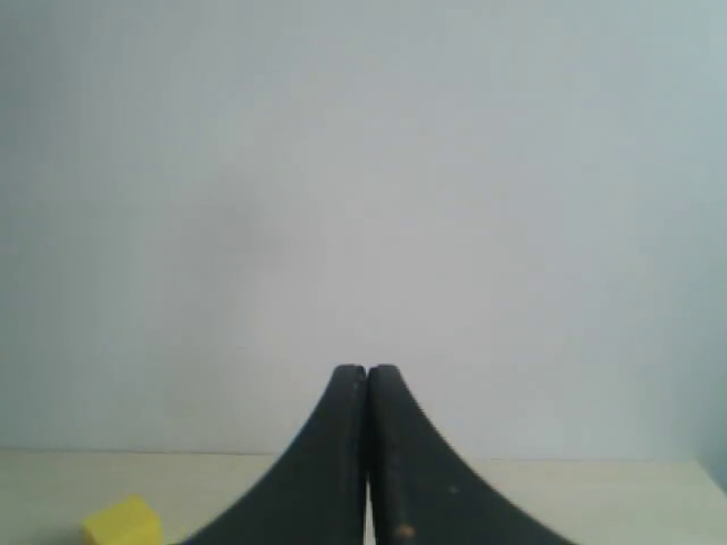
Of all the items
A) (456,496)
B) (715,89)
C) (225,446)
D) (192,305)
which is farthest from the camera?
(225,446)

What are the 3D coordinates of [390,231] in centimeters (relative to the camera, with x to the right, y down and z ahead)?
(3.6, -2.5, 71.2)

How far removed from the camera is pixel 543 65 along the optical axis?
25.29 inches

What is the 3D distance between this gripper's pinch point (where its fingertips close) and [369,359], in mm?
660

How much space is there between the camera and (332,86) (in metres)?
0.664

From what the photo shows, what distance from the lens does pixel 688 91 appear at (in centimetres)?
64.0

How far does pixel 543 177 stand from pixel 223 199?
0.398m

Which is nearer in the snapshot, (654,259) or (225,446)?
(654,259)

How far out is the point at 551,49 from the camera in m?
0.637

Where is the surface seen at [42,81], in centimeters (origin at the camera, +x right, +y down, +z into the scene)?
(-38.6, -20.6, 68.4)

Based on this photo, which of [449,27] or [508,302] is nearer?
[449,27]

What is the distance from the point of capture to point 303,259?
73.0cm

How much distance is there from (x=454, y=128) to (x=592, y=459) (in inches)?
19.79

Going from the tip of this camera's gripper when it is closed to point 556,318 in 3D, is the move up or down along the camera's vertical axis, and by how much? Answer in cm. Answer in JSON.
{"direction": "down", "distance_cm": 5.4}

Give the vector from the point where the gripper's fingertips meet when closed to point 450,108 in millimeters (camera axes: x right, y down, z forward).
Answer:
(103, -202, 543)

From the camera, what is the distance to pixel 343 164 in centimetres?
68.9

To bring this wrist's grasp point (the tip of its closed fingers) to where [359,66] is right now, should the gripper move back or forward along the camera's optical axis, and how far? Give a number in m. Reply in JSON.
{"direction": "forward", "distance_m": 0.536}

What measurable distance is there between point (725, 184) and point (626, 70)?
183 millimetres

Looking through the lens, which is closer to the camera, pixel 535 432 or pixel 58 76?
pixel 58 76

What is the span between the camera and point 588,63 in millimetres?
639

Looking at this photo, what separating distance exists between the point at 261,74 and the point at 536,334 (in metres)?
0.479

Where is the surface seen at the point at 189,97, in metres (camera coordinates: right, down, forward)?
(-0.209, -0.186, 0.680)

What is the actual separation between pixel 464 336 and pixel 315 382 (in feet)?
0.710

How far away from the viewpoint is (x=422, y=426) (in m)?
0.091

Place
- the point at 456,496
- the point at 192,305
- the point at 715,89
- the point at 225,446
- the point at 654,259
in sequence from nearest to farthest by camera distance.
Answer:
1. the point at 456,496
2. the point at 715,89
3. the point at 654,259
4. the point at 192,305
5. the point at 225,446

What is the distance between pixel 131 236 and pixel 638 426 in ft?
2.388

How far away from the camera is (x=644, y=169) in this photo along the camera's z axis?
66.9 cm
